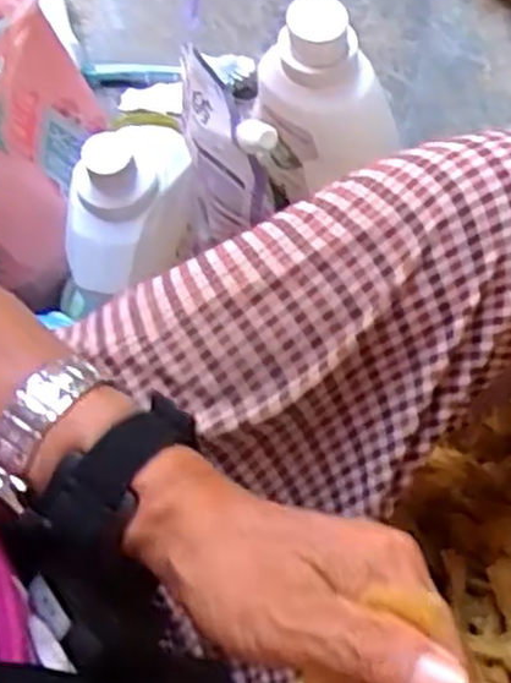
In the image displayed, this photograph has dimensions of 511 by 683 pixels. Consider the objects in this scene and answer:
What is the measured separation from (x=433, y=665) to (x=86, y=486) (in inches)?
5.30

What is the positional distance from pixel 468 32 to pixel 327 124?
35.2 cm

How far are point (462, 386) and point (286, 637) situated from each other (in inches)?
6.42

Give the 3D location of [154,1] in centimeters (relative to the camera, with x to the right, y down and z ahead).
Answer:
(-12.5, -41.5, 110.8)

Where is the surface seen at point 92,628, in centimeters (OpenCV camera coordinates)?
(-6.0, 10.6, 37.5)

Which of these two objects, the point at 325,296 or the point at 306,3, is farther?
the point at 306,3

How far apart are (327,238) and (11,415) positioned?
152 mm

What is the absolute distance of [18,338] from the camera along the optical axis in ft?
1.232

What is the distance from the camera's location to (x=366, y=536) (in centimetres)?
31.5

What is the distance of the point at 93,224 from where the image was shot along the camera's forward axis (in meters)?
0.646

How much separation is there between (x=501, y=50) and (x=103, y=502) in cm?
77.0

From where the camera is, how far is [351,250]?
0.409m

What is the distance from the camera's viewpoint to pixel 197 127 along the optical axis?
27.29 inches

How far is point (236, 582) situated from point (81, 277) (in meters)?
0.393

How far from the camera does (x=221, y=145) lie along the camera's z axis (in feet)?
2.273

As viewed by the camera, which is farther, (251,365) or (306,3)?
(306,3)

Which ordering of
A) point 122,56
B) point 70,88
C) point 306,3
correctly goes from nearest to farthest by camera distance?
point 306,3, point 70,88, point 122,56

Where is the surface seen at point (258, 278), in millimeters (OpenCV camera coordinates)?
(2, -29, 423)

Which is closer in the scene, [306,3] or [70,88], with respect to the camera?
[306,3]

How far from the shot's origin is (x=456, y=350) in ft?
1.345

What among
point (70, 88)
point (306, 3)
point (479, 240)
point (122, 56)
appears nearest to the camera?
point (479, 240)

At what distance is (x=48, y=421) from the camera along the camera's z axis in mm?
364

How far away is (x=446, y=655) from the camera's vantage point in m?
0.288
